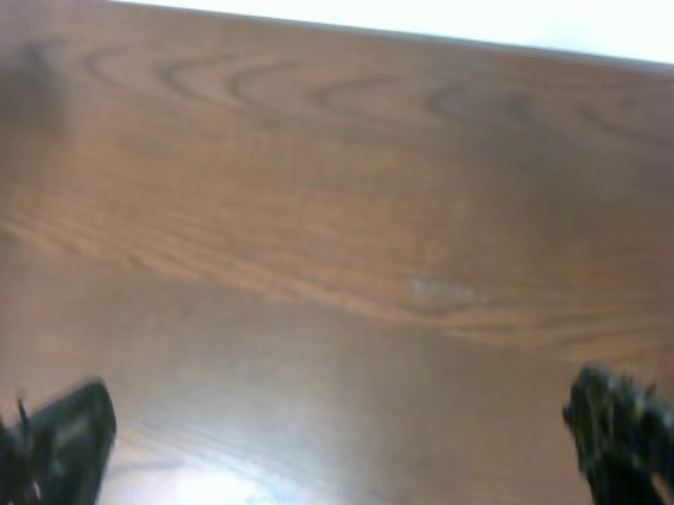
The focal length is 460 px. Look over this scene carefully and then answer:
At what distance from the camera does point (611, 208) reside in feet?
1.57

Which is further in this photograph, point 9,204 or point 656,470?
point 9,204

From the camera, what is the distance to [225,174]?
1.720ft

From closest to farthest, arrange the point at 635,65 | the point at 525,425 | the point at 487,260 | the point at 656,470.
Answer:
the point at 656,470 < the point at 525,425 < the point at 487,260 < the point at 635,65

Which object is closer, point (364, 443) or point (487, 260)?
point (364, 443)

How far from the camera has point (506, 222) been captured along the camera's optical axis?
48.4 cm

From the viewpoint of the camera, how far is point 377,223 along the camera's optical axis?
0.49 metres

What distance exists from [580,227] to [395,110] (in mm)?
239

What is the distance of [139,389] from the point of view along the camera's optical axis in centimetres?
46.7

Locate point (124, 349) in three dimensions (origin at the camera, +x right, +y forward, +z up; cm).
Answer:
(-22.6, 47.9, -10.4)

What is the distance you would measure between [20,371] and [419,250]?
44.8cm

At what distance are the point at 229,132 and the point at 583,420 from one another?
51.3 cm

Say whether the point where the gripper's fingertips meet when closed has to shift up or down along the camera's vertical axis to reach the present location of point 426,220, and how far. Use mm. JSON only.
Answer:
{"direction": "up", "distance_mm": 68}

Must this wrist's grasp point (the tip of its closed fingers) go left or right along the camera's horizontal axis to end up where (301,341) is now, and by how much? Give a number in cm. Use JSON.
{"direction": "left", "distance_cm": 3.5}

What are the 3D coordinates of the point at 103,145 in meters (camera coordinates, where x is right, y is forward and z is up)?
(-0.285, 0.547, 0.131)

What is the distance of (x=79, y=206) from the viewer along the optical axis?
0.53m

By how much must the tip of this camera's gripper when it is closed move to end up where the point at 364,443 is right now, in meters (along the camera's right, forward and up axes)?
(0.028, 0.342, -0.149)

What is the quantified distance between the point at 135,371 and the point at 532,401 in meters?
0.40

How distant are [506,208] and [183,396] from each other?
1.279ft

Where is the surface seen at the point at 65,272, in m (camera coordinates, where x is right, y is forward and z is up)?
(-0.308, 0.507, -0.023)

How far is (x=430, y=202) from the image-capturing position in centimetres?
49.6

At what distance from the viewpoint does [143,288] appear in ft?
1.62

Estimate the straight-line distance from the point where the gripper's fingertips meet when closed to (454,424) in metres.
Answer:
0.38

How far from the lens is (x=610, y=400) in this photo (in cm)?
8.2

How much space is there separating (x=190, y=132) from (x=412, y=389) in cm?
38.6

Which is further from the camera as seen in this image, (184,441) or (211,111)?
(211,111)

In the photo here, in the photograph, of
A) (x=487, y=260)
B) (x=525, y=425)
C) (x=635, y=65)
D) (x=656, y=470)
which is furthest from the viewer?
(x=635, y=65)
